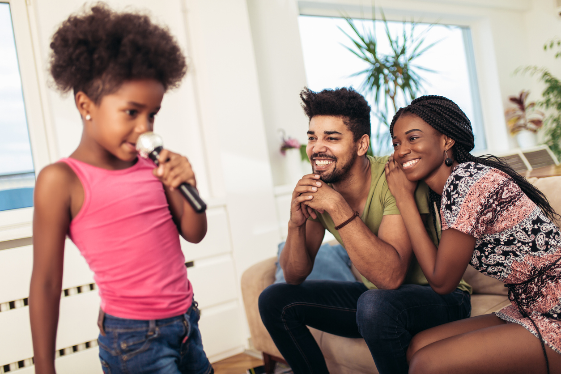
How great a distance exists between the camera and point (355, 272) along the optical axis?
2.12 m

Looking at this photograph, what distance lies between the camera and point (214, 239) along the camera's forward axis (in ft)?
8.48

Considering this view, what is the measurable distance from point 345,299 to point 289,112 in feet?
6.50

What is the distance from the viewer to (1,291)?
2051 millimetres

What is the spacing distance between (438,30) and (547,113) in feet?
5.86

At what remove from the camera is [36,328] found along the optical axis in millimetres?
735

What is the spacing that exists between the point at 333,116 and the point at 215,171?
53.4 inches

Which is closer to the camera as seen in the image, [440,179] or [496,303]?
[440,179]

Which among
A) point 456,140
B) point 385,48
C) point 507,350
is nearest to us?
point 507,350

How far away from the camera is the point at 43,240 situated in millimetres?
749

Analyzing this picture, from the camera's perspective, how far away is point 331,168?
61.9 inches

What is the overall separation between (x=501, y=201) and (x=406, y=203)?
289 mm

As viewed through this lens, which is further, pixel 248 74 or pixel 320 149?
pixel 248 74

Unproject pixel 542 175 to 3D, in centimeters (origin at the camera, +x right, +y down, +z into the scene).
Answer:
(122, -5, 191)

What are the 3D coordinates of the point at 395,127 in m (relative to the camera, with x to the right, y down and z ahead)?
(0.40, -0.21, 1.42)

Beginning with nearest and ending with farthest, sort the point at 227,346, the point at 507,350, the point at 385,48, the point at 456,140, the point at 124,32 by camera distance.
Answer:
the point at 124,32
the point at 507,350
the point at 456,140
the point at 227,346
the point at 385,48

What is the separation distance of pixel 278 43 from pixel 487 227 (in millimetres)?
2538

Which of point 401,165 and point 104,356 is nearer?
point 104,356

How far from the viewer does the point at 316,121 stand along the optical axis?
1.59 m

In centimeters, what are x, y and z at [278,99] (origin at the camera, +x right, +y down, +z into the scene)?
(-2, -69, 326)

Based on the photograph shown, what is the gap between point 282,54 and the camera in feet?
10.9

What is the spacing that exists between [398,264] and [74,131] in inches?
80.1

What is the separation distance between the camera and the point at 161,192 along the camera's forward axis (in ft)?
2.94
